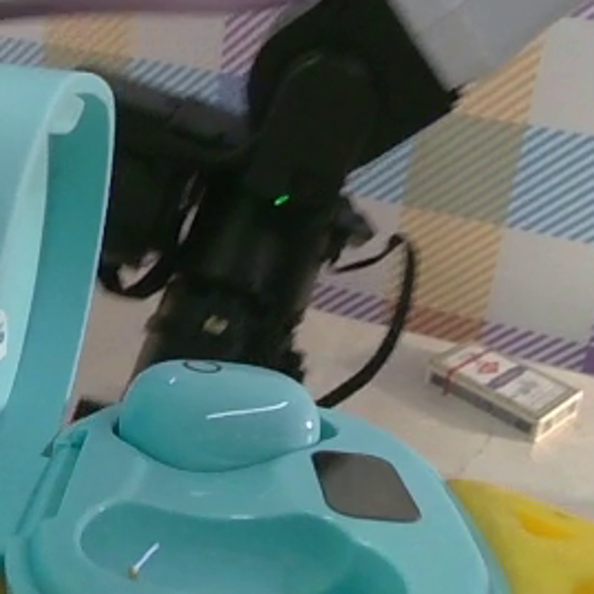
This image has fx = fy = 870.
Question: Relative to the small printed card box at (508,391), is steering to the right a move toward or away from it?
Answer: Toward

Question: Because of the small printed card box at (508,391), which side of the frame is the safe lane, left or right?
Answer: Left

